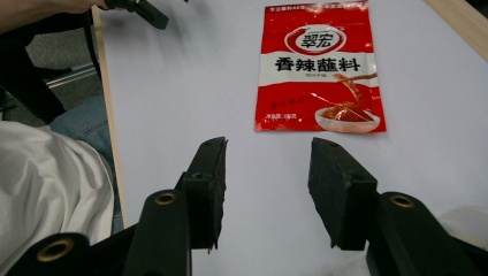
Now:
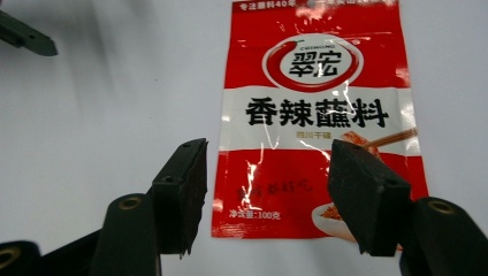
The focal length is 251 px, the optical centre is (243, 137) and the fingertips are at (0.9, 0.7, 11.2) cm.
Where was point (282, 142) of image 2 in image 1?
[297, 79]
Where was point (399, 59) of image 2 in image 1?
[368, 37]
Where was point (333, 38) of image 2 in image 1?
[328, 27]
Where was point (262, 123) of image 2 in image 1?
[285, 70]
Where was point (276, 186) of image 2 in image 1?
[294, 100]
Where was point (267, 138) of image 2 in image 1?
[288, 77]
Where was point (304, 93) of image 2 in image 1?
[310, 55]
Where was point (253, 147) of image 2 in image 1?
[280, 82]
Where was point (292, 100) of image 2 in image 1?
[303, 59]
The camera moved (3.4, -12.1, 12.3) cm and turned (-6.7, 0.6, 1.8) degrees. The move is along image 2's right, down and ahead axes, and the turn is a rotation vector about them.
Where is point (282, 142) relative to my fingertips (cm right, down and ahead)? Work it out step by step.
Same point in image 1: (297, 79)
Lens distortion: small
Corrected for the turn = (297, 79) rotated by (6.7, -0.6, -1.8) degrees = (294, 46)
Shift in y = 46 − 142 = -96 px
Pixels from centre = 46 − 137 = -91 px
Depth = (focal length × move down − pixels from centre × move ahead) ÷ shift = (251 × (-12.1) − (-91) × 12.3) ÷ (-96) = (-3037.1 − (-1119.3)) ÷ (-96) = -1917.8 ÷ (-96) = 20.0 cm
Right of the camera = (x − centre x) × depth ÷ focal length = (282 − 243) × 20.0 ÷ 251 = 3.1 cm
Down from the camera = (y − centre y) × depth ÷ focal length = (142 − 137) × 20.0 ÷ 251 = 0.4 cm
From the fingertips = (right, down, depth) − fingertips = (3.1, 0.4, 20.0) − (0.9, 0.7, 11.2) = (2.2, -0.3, 8.8) cm
Would closing now pinch that exact spot? no
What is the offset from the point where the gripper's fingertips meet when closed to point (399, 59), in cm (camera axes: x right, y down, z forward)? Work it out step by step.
Same point in image 1: (368, 37)
Lens distortion: small
Corrected for the turn = (368, 37) rotated by (6.7, -0.6, -1.8) degrees = (368, -2)
Shift in y = -2 − 59 = -61 px
Pixels from centre = -2 − 137 = -139 px
Depth = (focal length × move down − pixels from centre × move ahead) ÷ shift = (251 × (-12.1) − (-139) × 12.3) ÷ (-61) = (-3037.1 − (-1709.7)) ÷ (-61) = -1327.4 ÷ (-61) = 21.8 cm
Right of the camera ≈ 13.7 cm
Down from the camera ≈ -6.9 cm
From the fingertips = (right, down, depth) − fingertips = (13.7, -6.9, 21.8) − (0.9, 0.7, 11.2) = (12.8, -7.6, 10.6) cm
Would closing now pinch that exact spot? no
